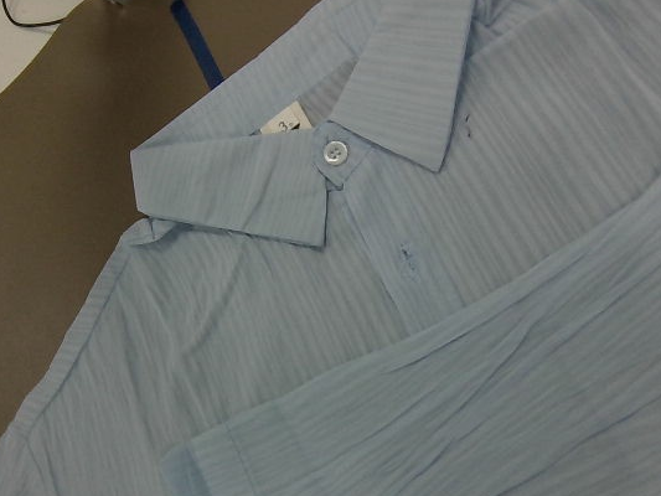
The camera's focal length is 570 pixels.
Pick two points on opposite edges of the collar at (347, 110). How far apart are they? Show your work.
Actual span ≈ 16.9 cm
Opposite edges: (203, 226), (471, 12)
Span in the image = √((471 - 203)² + (226 - 12)²) = 343 px
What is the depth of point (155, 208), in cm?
32.4
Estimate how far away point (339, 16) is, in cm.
30.1
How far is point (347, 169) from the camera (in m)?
0.28
